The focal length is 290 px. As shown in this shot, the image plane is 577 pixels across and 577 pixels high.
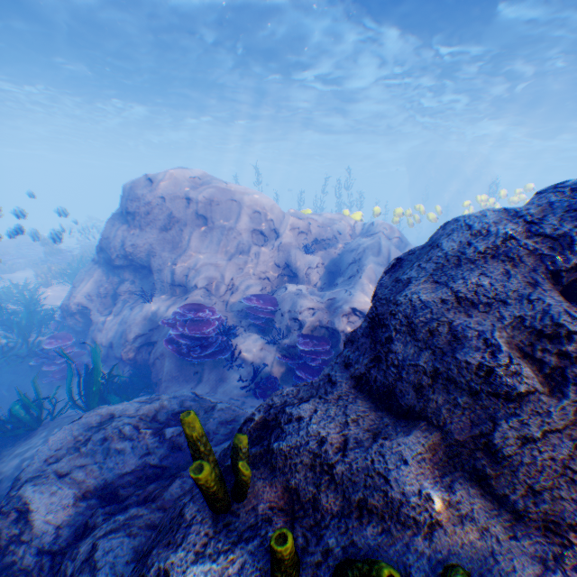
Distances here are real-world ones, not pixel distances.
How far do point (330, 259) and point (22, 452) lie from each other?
341 inches

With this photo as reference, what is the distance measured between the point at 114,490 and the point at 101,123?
133 feet

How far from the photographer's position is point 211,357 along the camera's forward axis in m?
6.01

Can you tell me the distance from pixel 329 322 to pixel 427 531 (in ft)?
17.1

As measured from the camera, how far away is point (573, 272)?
6.53 feet

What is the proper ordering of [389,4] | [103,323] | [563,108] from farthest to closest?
1. [563,108]
2. [389,4]
3. [103,323]

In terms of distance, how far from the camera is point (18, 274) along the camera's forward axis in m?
17.2

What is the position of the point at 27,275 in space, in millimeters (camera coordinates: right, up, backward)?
(-15252, 764, -16859)

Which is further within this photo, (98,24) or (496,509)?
(98,24)

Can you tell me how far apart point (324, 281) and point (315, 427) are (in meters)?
7.39

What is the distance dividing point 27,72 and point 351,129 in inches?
1055

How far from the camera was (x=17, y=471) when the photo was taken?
4.12 metres

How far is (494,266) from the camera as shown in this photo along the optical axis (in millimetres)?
2105

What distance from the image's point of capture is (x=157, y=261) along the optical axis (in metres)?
9.16

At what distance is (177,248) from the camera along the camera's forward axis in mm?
9344

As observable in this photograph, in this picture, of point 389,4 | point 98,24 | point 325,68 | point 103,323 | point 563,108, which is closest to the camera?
point 103,323

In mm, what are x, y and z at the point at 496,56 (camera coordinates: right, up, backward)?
(11086, 12385, -15391)

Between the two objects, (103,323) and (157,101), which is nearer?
(103,323)

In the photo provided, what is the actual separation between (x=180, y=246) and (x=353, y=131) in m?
28.7

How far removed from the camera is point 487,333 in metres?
1.86

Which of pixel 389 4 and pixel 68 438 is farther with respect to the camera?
pixel 389 4

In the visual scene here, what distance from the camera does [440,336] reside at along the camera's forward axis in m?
2.00

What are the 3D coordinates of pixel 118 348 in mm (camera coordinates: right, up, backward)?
(-5127, -1809, -8703)
